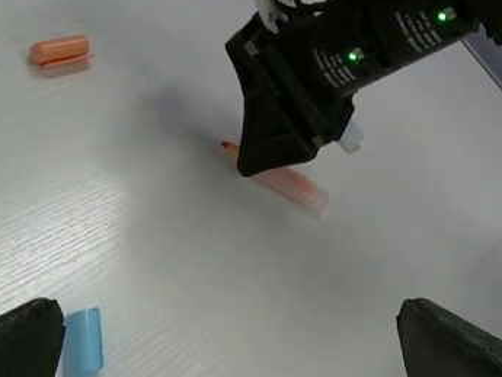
Question: Does moving the small blue cap @ 83,363 to the image centre require increasing its x-coordinate?
A. yes
B. no
Answer: A

Question: Is the orange cap @ 64,50 lost if only the left half of the frame is kept?
A. no
B. yes
Answer: A

Question: Would taping a card over the right half of the image leave the small blue cap @ 83,363 mostly uncovered?
A. yes
B. no
Answer: A

